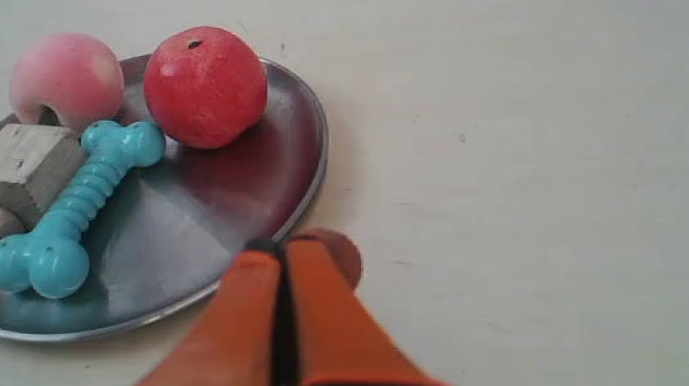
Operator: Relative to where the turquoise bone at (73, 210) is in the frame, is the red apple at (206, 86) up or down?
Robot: Up.
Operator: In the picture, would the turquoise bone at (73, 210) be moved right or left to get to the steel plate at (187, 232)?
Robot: Right.
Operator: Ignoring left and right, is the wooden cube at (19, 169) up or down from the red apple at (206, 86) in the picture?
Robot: Down.
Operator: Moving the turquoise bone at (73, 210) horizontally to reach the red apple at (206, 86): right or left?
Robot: Right.
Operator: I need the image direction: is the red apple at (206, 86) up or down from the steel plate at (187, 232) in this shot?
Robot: Up.
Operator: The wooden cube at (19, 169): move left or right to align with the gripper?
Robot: Right.
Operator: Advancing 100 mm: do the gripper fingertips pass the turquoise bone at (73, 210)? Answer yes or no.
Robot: No.
